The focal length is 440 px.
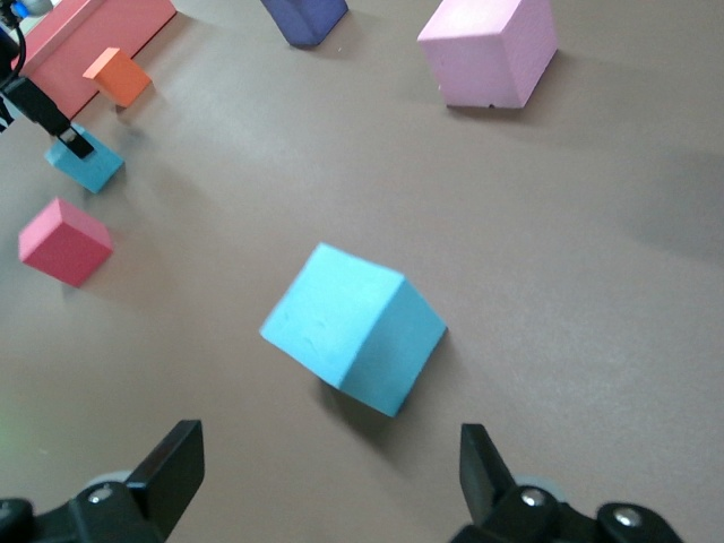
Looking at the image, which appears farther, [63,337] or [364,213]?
[63,337]

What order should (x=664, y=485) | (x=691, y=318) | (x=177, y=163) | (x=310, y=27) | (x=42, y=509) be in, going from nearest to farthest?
(x=664, y=485), (x=691, y=318), (x=42, y=509), (x=310, y=27), (x=177, y=163)

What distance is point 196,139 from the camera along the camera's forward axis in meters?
0.52

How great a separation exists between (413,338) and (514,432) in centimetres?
6.4

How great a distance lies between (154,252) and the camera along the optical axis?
1.430ft

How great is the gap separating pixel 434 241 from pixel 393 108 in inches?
5.89

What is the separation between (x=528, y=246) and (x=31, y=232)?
1.621 feet

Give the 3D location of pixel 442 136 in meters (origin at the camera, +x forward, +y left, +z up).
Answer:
(0.323, -0.058, 0.101)

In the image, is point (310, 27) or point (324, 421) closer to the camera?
point (324, 421)

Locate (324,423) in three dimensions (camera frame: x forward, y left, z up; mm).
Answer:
(254, 24, -87)

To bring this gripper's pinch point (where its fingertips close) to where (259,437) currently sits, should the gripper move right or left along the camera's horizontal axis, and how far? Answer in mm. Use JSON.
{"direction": "left", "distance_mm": 54}

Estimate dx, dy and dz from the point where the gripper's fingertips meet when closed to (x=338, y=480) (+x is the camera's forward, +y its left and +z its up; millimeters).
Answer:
(68, 3, -51)

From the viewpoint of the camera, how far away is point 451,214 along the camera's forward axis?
11.16 inches

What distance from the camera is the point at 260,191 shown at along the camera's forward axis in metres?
0.40

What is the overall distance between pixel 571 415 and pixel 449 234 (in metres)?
0.13

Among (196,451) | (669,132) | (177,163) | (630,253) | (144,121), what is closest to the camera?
(196,451)

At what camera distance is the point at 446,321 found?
9.79 inches

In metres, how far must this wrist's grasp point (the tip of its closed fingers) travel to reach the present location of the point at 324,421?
0.10

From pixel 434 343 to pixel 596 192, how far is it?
0.12m

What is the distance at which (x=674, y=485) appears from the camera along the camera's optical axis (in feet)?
0.55

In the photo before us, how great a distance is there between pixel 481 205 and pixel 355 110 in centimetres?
17.5

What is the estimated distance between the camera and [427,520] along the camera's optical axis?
203mm

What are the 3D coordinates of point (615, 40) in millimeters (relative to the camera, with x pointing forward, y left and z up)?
(289, -168, 156)

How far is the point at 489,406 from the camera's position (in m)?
0.21

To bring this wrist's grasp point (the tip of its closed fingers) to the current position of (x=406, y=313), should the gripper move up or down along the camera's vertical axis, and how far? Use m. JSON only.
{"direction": "up", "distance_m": 0.040}

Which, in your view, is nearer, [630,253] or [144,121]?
[630,253]

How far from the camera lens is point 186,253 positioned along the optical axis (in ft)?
1.34
